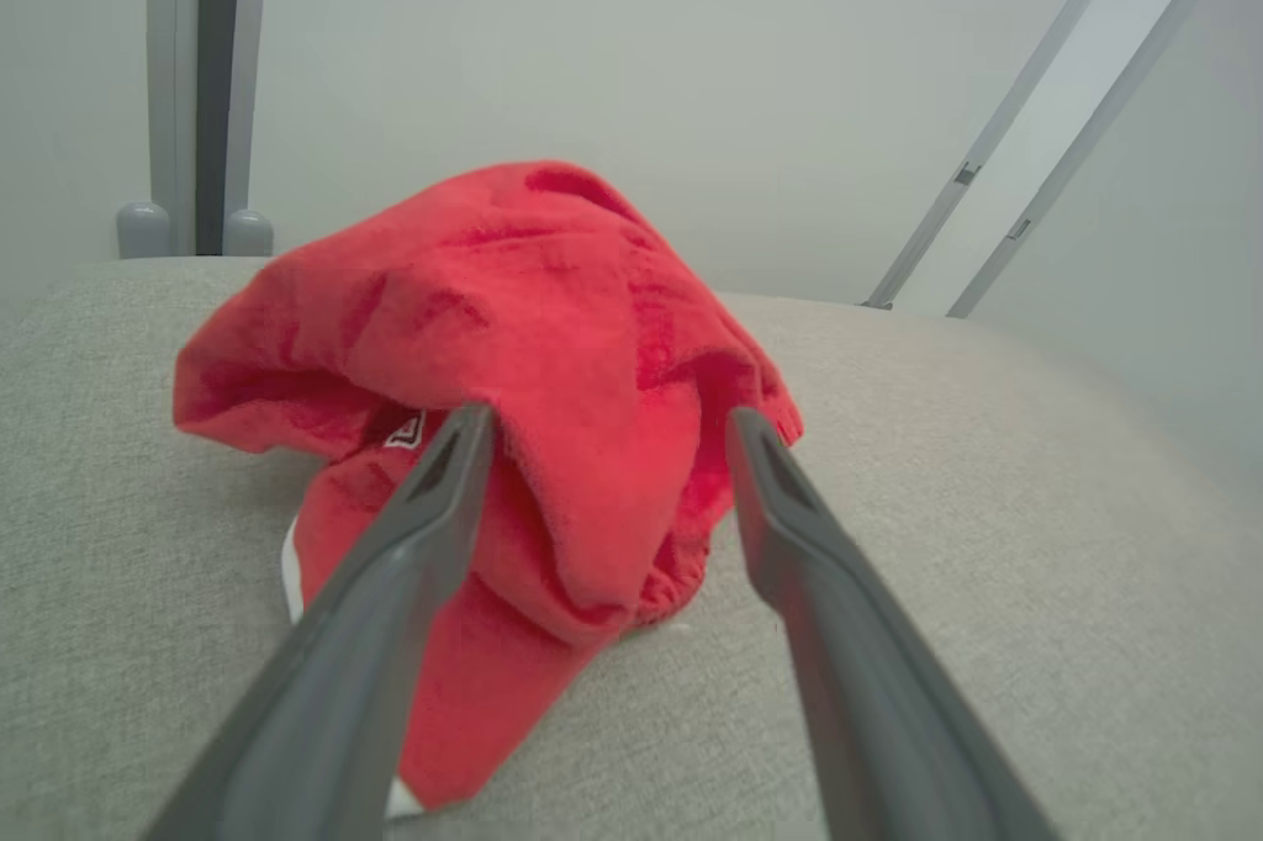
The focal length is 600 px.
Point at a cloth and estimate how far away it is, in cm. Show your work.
Pixel: (506, 296)
Endpoints: (291, 253), (628, 628)
Span in the image = √((628 − 291)² + (628 − 253)²) = 504 px
Physical span ≈ 11.4 cm
Distance from the camera = focal length × physical span / span in the image = 600 × 11.4 / 504 = 13.6 cm
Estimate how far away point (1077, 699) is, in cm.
21.6
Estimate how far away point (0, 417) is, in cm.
19.8
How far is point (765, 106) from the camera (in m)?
0.74
